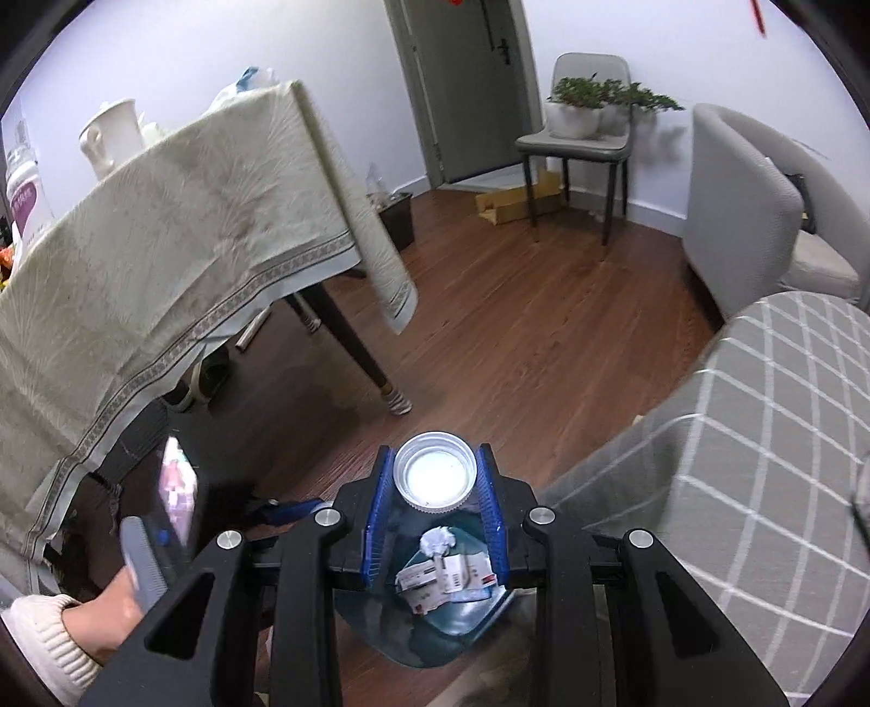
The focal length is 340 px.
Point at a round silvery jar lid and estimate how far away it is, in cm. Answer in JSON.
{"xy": [435, 473], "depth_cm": 11.5}
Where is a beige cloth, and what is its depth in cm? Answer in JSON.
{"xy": [162, 246], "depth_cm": 27.3}
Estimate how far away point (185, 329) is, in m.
0.335
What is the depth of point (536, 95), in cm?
115.5
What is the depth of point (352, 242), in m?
0.433
